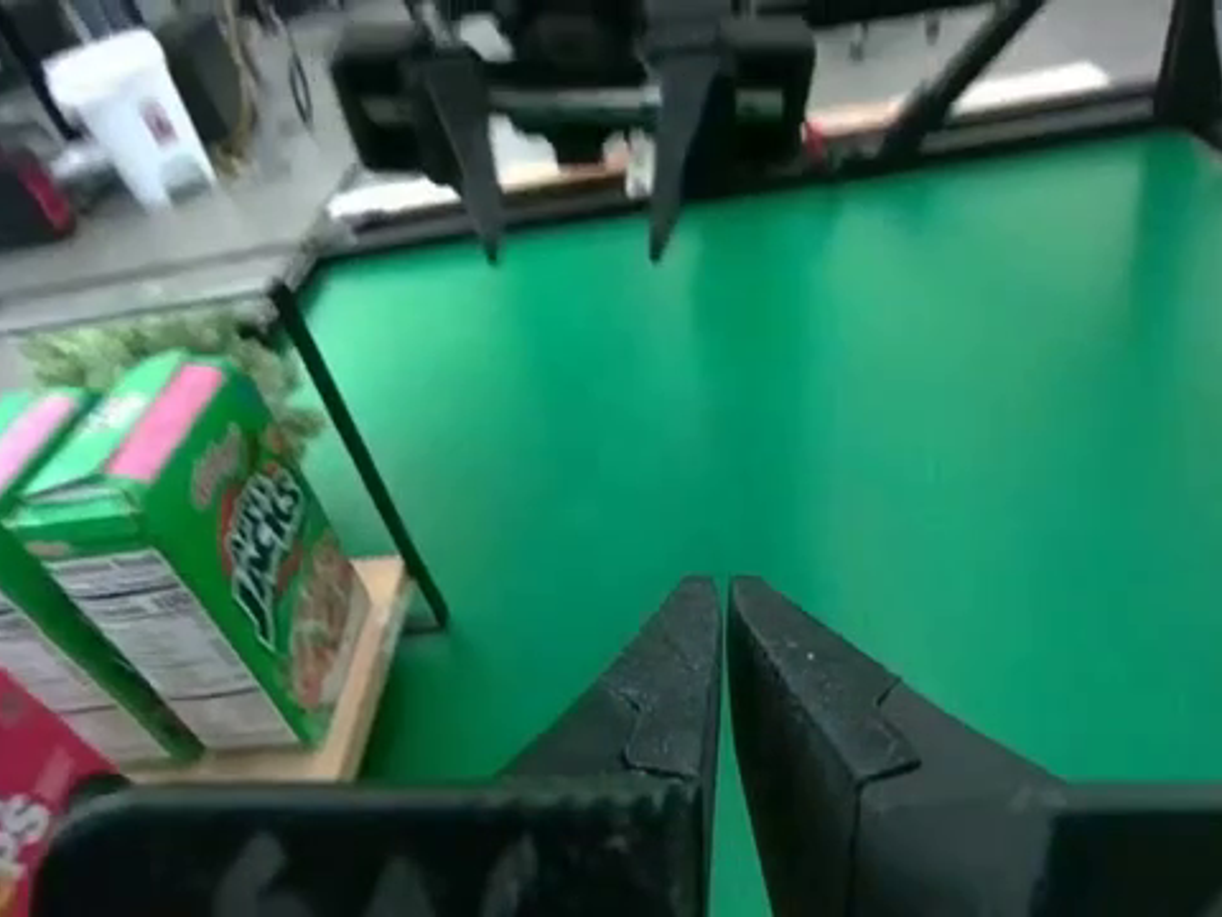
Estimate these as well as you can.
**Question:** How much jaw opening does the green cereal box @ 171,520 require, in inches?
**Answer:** Around 3.1 in across.

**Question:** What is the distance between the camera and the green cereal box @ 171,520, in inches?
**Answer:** Looks like 9.0 in.

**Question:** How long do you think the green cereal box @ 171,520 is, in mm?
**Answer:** Around 127 mm, longest side.

